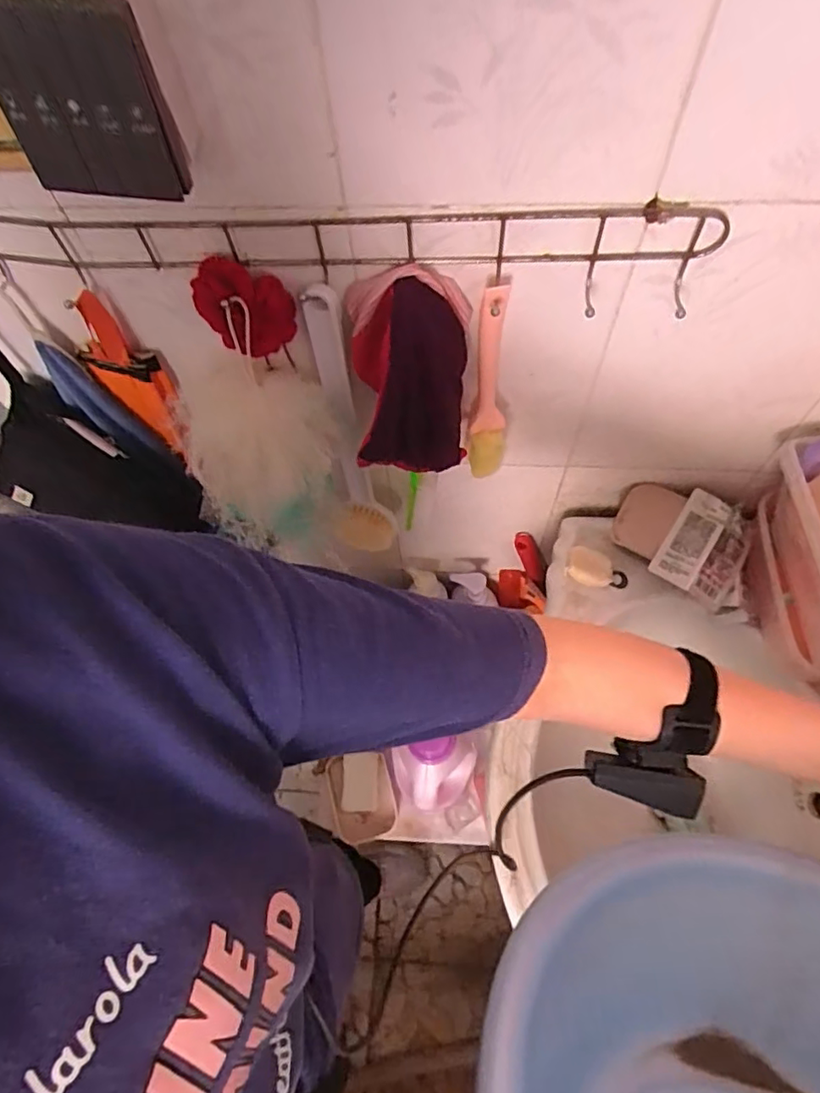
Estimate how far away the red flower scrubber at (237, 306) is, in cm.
45.3
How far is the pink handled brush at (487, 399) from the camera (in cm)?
49.8
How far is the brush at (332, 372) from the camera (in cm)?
58.4
